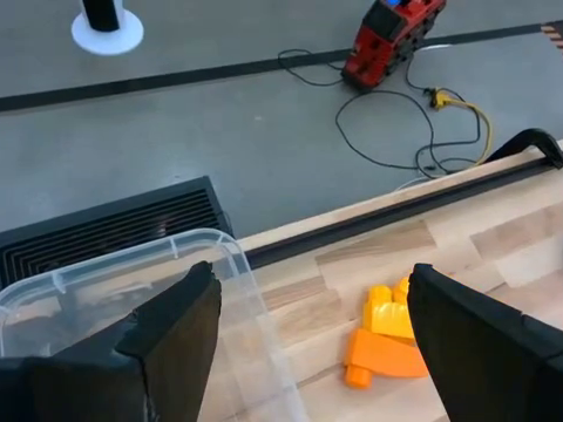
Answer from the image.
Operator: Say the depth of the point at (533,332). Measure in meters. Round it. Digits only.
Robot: 0.07
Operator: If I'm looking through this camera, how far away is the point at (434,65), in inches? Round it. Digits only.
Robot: 78
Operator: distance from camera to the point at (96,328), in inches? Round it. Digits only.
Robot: 16
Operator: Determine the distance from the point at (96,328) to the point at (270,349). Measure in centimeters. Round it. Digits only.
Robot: 22
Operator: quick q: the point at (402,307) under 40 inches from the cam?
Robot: yep
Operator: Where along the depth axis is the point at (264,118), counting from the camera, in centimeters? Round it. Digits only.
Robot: 162
